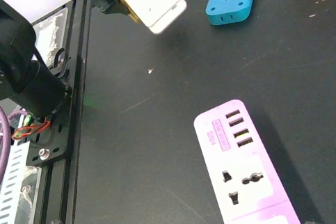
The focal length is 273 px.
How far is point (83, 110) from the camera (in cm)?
38.2
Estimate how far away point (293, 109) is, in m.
0.251
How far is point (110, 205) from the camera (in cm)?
28.5
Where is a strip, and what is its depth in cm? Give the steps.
Location: (248, 205)
Edge pixels: (220, 213), (285, 192)
Size in pixels = sqrt((285 - 220)**2 + (213 - 192)**2) = 68 px
Physical size ~ 4.8 cm
Distance from the camera = focal length * physical size / size in pixels = 273 * 4.8 / 68 = 19.3 cm
